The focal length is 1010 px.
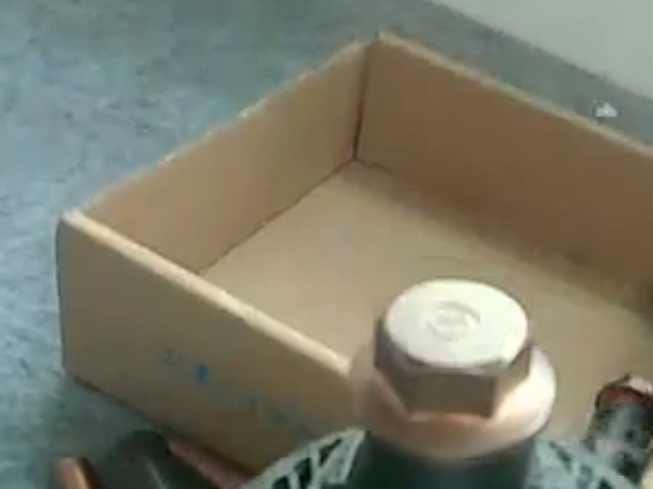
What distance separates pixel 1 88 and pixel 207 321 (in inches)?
8.06

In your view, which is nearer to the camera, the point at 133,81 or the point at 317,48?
the point at 133,81

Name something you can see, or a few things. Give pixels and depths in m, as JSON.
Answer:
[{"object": "cardboard box", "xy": [212, 310], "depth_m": 0.246}, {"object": "copper bolt", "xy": [452, 353], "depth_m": 0.094}]

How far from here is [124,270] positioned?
0.845ft

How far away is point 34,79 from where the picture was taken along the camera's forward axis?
1.389ft

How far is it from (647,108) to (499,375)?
0.404 metres

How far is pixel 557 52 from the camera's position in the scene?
1.620 feet

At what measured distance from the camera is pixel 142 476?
9.87 inches

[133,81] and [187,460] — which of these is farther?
[133,81]

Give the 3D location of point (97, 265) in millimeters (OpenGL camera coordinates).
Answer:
(-55, -5, -262)

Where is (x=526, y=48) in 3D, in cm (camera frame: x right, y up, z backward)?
(9.9, 9.9, -50.0)

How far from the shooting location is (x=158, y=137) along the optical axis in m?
0.399

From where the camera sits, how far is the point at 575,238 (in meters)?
0.355

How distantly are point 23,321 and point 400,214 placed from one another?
0.431 ft

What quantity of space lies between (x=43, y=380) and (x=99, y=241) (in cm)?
5.7

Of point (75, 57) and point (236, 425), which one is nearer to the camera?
point (236, 425)

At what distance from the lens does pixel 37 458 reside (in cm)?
27.2

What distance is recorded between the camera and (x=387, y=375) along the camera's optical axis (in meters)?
0.098
